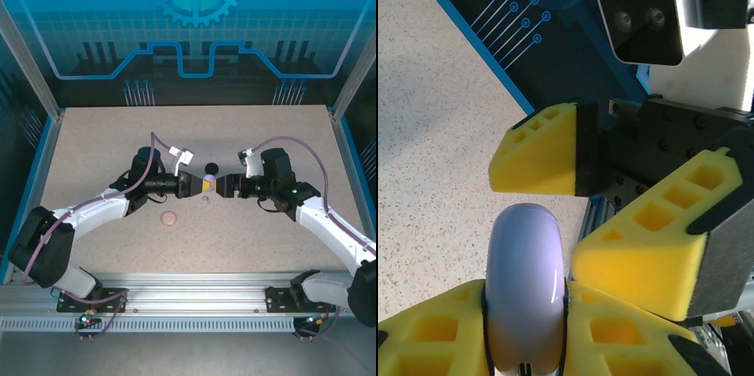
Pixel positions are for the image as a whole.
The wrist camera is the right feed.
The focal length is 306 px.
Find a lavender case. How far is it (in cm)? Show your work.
Pixel: (524, 290)
Edges: (484, 289), (565, 289)
Apparent size = 565 − 484 = 81 px
Real size ≈ 1.9 cm
Distance = focal length × real size ÷ apparent size = 306 × 1.9 ÷ 81 = 7.2 cm
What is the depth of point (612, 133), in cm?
18.1
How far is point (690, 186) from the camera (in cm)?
9.8
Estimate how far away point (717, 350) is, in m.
0.786
